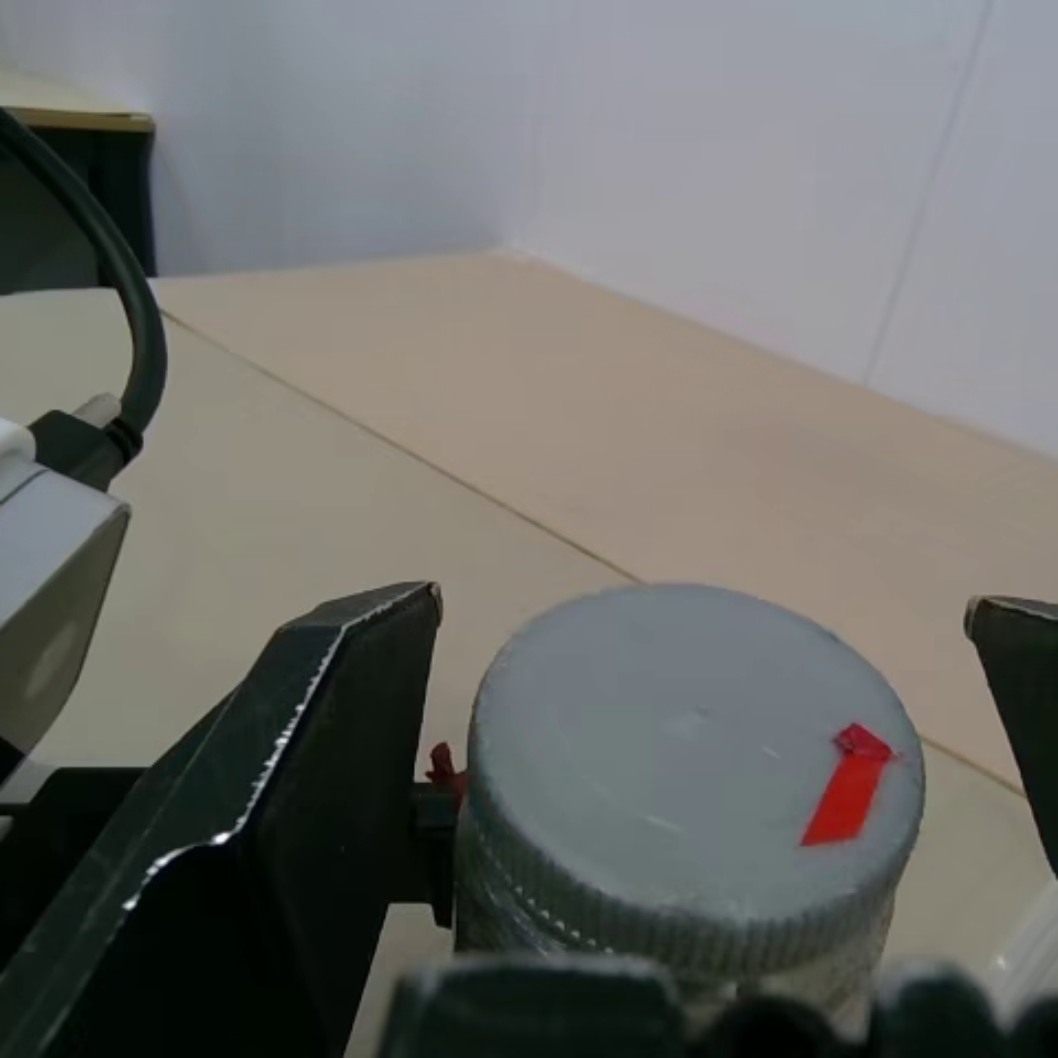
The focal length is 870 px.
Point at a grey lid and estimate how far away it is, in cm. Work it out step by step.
Pixel: (655, 726)
Endpoints: (472, 729), (918, 826)
Size in the image = √((918 − 472)² + (826 − 729)²) = 456 px
Physical size ≈ 4.4 cm
Distance = focal length × physical size ÷ size in the image = 870 × 4.4 ÷ 456 = 8.4 cm
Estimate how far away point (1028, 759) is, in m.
0.089
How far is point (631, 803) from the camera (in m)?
0.079
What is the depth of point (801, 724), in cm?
8.3
